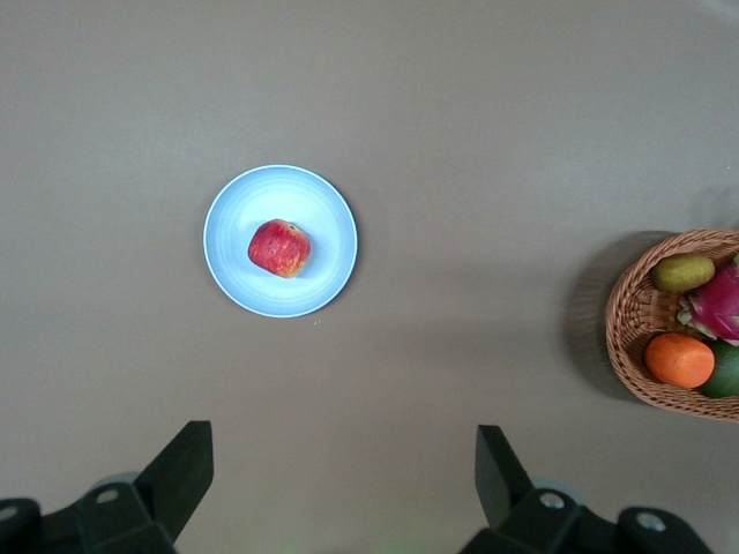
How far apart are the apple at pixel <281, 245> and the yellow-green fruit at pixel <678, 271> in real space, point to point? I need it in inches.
19.5 inches
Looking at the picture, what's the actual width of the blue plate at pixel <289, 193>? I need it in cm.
20.0 centimetres
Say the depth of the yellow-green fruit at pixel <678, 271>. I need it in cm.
55.8 centimetres
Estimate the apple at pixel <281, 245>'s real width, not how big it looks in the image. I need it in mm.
69 millimetres
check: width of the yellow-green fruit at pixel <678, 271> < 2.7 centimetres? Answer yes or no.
No
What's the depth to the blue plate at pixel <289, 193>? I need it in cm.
58.7 centimetres
